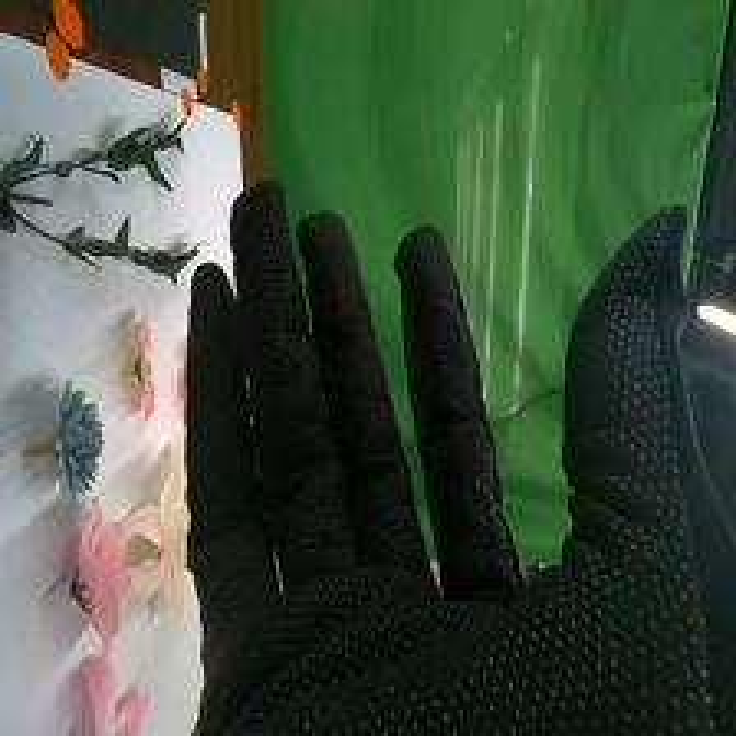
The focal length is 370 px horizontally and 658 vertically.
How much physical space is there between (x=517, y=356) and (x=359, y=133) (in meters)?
0.281

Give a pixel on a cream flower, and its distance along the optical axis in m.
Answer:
[159,533], 0.252 m

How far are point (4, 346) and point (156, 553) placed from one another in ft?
0.369

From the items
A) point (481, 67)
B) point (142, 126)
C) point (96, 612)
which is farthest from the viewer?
point (481, 67)

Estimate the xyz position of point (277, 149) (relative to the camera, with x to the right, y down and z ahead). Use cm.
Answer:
(-12.1, -15.6, 47.6)

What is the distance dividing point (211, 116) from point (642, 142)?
523mm

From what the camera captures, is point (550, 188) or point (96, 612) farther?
point (550, 188)

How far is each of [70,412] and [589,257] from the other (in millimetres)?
562

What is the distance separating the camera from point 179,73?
0.962 ft

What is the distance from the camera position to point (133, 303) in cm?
25.0

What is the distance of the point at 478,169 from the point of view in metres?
0.497

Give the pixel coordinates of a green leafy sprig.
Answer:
(100,165)

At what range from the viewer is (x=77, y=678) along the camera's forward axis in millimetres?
212

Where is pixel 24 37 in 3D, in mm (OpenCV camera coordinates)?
(-168, -89, 179)

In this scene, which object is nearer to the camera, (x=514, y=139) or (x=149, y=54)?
(x=149, y=54)

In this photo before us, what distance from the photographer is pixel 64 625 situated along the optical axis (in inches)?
8.02

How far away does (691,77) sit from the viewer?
466 mm

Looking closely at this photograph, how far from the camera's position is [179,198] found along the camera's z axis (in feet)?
0.971

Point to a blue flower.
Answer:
(77,438)

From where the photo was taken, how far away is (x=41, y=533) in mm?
190
